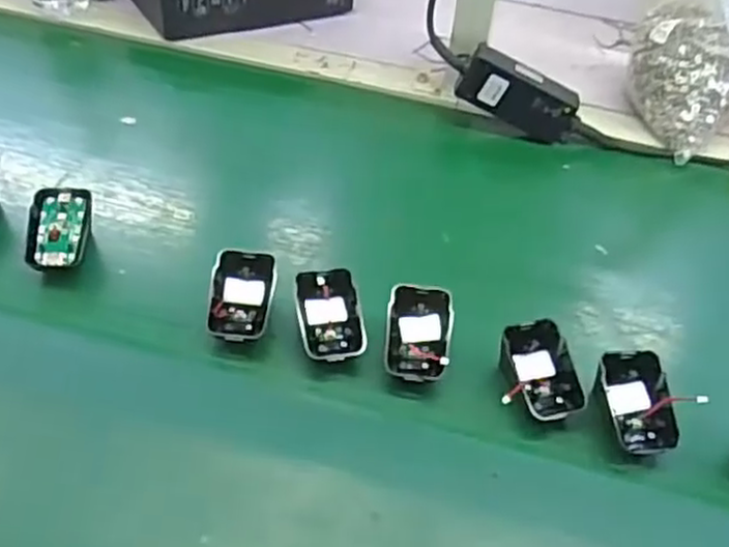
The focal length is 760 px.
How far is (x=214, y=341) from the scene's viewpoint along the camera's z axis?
55.2 centimetres

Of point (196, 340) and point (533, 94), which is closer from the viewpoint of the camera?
point (196, 340)

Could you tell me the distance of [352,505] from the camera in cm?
46.8

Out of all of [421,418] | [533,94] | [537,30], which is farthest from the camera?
[537,30]

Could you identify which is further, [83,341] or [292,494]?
[83,341]

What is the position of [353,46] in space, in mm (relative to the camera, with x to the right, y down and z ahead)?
(-13, -268, 893)

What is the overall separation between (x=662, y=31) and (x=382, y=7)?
33.9 centimetres

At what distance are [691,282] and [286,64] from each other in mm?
503

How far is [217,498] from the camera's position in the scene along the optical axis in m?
0.464

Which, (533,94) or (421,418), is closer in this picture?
(421,418)

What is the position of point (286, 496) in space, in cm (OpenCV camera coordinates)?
(-4.8, 13.8, 47.0)

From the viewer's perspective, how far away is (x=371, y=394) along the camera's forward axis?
0.546 meters

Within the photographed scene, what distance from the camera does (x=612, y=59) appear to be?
915mm

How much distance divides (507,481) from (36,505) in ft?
0.951

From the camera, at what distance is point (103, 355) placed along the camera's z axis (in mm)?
534

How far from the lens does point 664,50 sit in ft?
2.489

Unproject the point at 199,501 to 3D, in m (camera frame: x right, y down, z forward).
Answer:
(-0.101, 0.139, 0.461)

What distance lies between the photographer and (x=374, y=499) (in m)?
0.472

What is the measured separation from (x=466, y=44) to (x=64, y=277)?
43.5cm

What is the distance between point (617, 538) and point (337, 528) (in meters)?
0.170

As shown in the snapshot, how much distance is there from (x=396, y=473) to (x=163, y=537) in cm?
14.8

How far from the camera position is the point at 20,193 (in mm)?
653

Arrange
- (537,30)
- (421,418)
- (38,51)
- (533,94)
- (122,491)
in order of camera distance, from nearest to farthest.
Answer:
(122,491), (421,418), (533,94), (38,51), (537,30)
